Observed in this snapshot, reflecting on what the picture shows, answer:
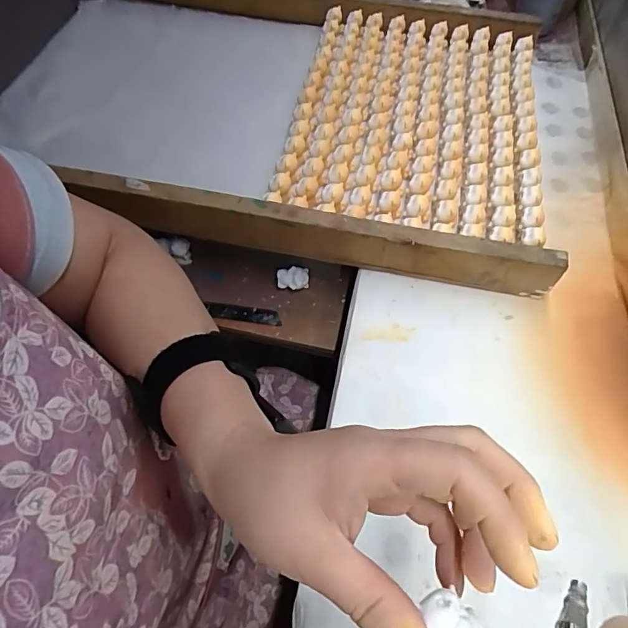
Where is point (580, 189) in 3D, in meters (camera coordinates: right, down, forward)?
(0.280, -0.131, 0.480)

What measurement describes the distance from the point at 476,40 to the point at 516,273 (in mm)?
353

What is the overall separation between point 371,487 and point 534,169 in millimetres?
389

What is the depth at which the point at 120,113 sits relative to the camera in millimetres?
547

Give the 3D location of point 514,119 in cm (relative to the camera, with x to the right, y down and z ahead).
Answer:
(21.4, -20.7, 48.6)

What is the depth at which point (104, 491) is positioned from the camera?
0.21 m

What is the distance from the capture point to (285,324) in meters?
0.45

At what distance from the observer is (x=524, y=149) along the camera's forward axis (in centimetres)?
46.2

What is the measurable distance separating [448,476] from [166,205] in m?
0.34

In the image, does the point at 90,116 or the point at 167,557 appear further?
the point at 90,116

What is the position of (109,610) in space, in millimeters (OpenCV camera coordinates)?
(-92, 134, 206)

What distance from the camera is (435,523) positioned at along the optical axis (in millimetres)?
197

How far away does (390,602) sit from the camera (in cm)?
16.1

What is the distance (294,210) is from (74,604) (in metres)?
0.30

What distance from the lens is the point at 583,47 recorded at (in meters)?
0.61

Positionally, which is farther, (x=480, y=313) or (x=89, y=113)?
(x=89, y=113)

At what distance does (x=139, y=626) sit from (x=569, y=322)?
0.38 meters

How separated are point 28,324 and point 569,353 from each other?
386 millimetres

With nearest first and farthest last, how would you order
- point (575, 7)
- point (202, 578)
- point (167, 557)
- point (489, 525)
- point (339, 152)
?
1. point (489, 525)
2. point (167, 557)
3. point (202, 578)
4. point (339, 152)
5. point (575, 7)

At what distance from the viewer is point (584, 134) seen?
0.53 m

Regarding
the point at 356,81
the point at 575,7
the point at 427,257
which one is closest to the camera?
the point at 427,257

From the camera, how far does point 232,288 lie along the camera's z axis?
18.33 inches

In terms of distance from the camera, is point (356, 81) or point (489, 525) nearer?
point (489, 525)
